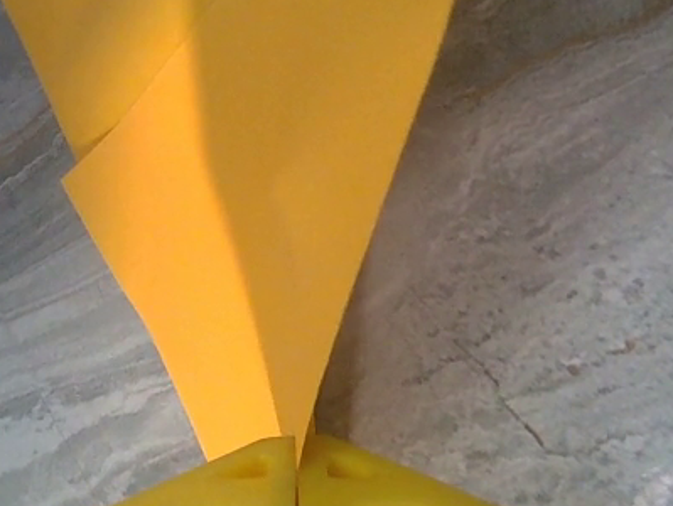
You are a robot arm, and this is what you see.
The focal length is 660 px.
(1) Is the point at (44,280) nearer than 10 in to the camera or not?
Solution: Yes.
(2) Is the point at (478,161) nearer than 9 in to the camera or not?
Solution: Yes.
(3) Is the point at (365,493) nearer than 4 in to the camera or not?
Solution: Yes.
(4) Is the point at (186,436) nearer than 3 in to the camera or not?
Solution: No.
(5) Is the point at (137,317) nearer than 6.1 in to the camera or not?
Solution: Yes.
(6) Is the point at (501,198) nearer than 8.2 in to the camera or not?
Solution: Yes.
